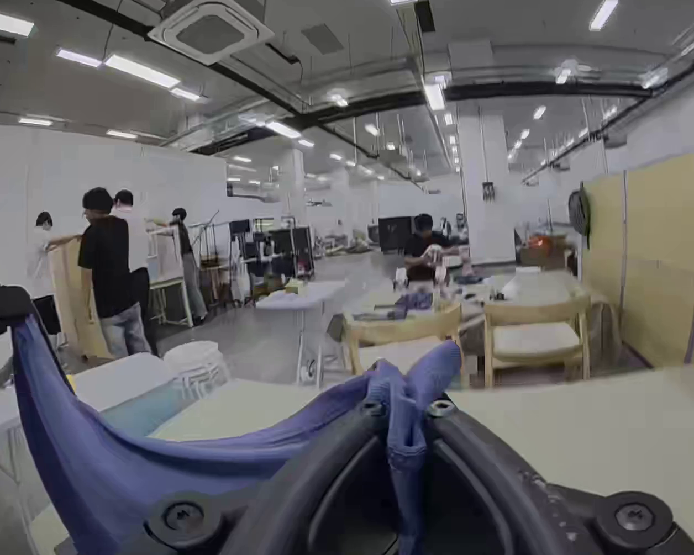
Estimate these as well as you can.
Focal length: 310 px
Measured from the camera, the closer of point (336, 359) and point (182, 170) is point (336, 359).
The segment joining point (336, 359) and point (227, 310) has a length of 3.47 meters.
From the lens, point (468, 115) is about 5.85 meters away.
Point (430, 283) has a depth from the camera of 2.90 meters.
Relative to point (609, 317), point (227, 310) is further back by 3.77 meters.
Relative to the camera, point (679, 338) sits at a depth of 1.02 meters.
